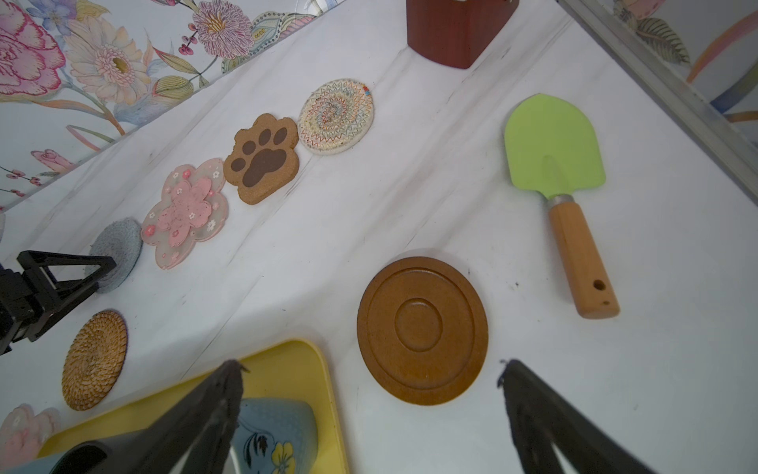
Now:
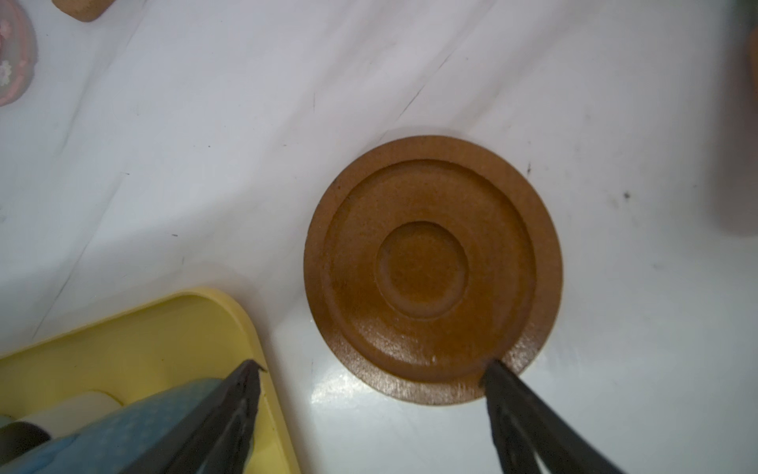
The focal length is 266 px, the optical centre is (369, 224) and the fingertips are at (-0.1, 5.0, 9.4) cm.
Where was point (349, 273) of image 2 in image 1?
[380, 326]
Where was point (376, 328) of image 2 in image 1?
[395, 358]
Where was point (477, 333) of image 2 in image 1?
[449, 359]
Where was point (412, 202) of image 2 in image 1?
[412, 288]
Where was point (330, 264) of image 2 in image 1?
[370, 321]
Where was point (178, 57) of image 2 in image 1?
[298, 220]
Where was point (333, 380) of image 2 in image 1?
[370, 399]
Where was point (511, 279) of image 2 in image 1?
[464, 328]
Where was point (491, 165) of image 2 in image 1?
[448, 270]
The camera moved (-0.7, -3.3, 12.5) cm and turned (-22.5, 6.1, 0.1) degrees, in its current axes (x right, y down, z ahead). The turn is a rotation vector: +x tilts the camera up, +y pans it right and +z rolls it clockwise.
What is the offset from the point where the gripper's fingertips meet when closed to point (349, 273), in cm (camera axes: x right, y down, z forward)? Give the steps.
Match in image 1: (380, 326)
Lens distortion: small, but non-square pixels can throw off triangulation
Depth by eye ≈ 12.3 cm
Right of the camera ≈ -0.9 cm
Down from the camera ≈ 2.1 cm
From the fingertips = (right, down, depth) − fingertips = (-0.9, 2.1, 12.3) − (-0.1, 5.0, 9.4) = (-0.8, -2.9, 2.9) cm
Would closing now pinch that exact spot? no
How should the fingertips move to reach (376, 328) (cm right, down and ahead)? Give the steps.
Match in image 1: (395, 358)
Lens distortion: small
With the camera's turn undone = (395, 358) rotated by (22.5, -6.1, -0.1) degrees = (365, 243)
Shift in y = 243 − 328 = -85 px
Pixels from centre = 243 − 224 = 19 px
Depth = (focal length × move down − pixels from centre × move ahead) / shift = (266 × (-3.3) − 19 × 12.5) / (-85) = (-877.8 − 237.5) / (-85) = -1115.3 / (-85) = 13.1 cm
Right of the camera ≈ 0.4 cm
Down from the camera ≈ 4.8 cm
From the fingertips = (right, down, depth) − fingertips = (0.4, 4.8, 13.1) − (-0.1, 5.0, 9.4) = (0.5, -0.2, 3.7) cm
Would closing now pinch that exact spot? no
